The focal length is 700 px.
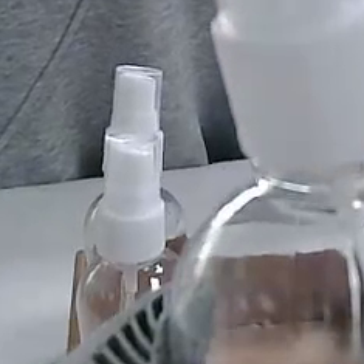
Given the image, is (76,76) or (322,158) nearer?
(322,158)

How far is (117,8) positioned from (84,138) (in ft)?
0.325

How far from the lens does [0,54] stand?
1.504 feet

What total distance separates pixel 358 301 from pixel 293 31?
0.115ft

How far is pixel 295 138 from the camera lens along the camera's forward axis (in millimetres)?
84

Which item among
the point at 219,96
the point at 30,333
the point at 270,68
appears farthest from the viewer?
the point at 219,96

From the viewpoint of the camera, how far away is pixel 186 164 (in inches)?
20.76

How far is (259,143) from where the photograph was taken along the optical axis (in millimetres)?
88

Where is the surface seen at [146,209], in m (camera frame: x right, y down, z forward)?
(-0.013, 0.010, 0.260)

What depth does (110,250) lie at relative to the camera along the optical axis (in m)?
0.267

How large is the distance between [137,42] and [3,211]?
0.465ft

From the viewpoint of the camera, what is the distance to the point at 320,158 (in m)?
0.085

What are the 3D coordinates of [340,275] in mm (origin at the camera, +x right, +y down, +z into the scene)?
(20, 12, 88)

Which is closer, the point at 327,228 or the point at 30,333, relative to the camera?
the point at 327,228

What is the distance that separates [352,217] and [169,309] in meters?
0.032

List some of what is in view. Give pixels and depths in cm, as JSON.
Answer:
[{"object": "box", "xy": [271, 291], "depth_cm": 9.1}]

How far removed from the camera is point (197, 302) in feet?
0.322

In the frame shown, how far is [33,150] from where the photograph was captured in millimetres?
501
